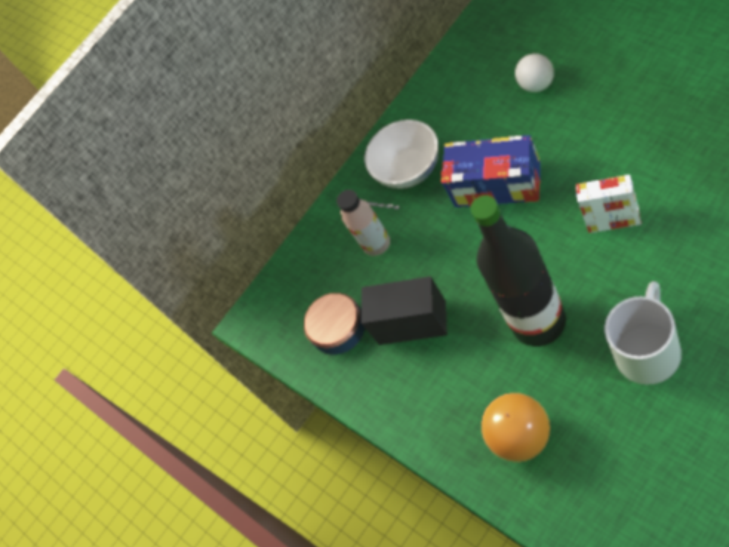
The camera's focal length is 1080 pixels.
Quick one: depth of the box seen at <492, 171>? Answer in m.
1.50
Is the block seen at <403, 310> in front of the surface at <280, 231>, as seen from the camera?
Yes
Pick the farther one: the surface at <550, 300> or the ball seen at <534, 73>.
ball seen at <534, 73>
